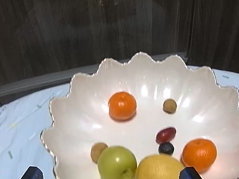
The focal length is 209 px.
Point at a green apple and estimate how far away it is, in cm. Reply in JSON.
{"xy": [117, 166], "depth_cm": 23.5}
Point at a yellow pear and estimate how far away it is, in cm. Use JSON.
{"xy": [158, 177], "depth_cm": 21.1}
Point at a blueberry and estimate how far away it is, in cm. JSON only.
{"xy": [166, 148], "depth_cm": 27.7}
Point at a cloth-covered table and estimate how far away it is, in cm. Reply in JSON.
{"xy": [1, 155], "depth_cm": 30.5}
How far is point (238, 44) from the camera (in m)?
0.568
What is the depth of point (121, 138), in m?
0.313
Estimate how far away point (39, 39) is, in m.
0.466
